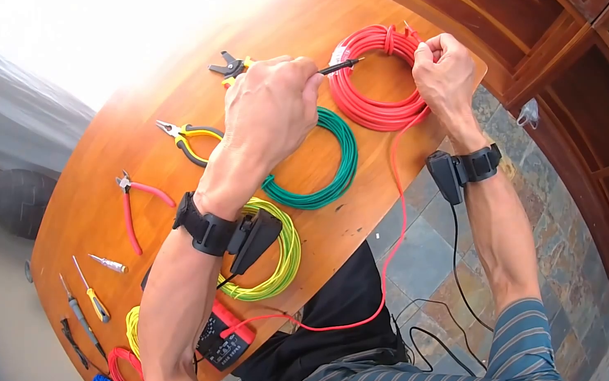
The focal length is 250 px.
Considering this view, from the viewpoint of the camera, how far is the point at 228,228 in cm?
21.1

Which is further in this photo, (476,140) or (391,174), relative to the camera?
(391,174)

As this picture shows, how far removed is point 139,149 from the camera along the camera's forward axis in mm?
385

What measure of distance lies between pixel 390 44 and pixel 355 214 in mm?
266

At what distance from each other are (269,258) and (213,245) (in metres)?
0.13

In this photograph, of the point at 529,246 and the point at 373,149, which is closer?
the point at 529,246

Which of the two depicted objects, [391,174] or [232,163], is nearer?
[232,163]

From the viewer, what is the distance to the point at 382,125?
0.32 meters

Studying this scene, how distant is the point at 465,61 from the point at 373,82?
0.519ft

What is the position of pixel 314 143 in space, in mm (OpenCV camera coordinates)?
(14, -65, 352)

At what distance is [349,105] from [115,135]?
0.45 metres

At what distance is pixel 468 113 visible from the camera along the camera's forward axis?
0.24 metres

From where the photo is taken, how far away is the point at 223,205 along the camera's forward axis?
20.2 centimetres

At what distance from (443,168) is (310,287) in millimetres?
226

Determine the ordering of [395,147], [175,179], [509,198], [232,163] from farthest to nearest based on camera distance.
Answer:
1. [175,179]
2. [395,147]
3. [509,198]
4. [232,163]

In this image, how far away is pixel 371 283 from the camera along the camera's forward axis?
0.54m

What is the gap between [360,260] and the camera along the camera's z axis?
1.834ft

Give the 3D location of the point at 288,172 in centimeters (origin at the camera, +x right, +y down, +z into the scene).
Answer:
(-2.1, -2.5, 34.8)

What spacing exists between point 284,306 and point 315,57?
37.9 cm

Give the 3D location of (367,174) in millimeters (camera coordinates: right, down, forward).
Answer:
(85, -21, 333)

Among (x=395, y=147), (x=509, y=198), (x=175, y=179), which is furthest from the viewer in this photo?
(x=175, y=179)

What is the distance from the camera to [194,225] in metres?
0.20

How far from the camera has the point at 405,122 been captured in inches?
12.28
